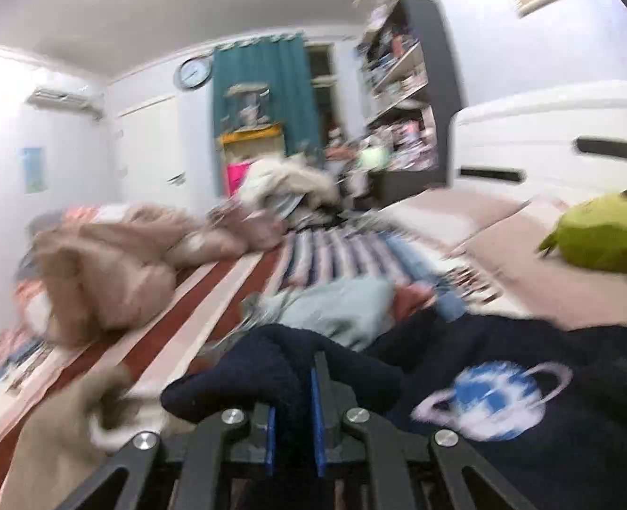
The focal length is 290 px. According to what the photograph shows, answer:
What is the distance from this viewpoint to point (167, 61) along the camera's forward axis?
2.58 meters

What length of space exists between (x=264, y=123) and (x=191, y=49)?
1438mm

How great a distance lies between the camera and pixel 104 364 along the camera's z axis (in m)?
0.42

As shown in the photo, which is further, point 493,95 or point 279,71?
point 279,71

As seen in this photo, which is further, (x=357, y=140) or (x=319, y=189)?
(x=357, y=140)

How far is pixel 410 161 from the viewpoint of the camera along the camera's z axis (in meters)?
1.82

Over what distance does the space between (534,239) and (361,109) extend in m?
2.81

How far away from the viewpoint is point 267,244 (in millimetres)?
1126

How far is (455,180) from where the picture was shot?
1.46 metres

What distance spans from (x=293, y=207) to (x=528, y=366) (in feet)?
5.77

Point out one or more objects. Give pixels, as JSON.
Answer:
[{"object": "navy sweater", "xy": [531, 419]}]

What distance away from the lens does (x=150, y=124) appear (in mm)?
2771

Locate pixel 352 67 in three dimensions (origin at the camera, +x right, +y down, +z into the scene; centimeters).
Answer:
(47.3, -217.0, 280.1)

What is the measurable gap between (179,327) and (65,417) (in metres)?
0.45

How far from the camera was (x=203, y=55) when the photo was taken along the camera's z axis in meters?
2.62

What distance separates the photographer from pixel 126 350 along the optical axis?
1.545 feet

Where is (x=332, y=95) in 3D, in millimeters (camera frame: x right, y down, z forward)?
(242, -1817, 2929)
